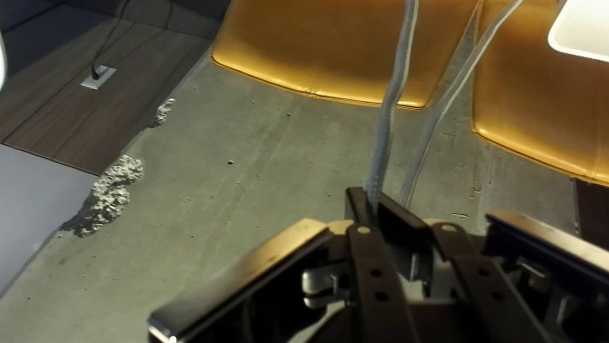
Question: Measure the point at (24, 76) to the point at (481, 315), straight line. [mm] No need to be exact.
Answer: 2345

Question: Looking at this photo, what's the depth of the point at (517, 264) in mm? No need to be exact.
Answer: 119

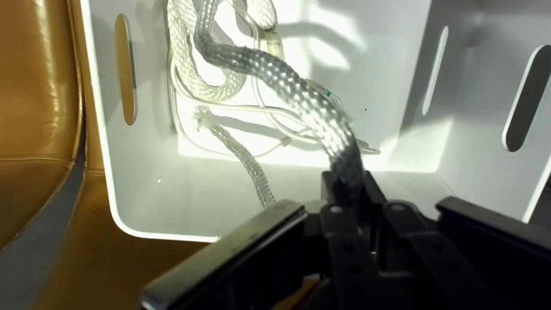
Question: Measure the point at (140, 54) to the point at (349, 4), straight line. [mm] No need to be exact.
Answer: 227

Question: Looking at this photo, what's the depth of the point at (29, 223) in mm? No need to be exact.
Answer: 382

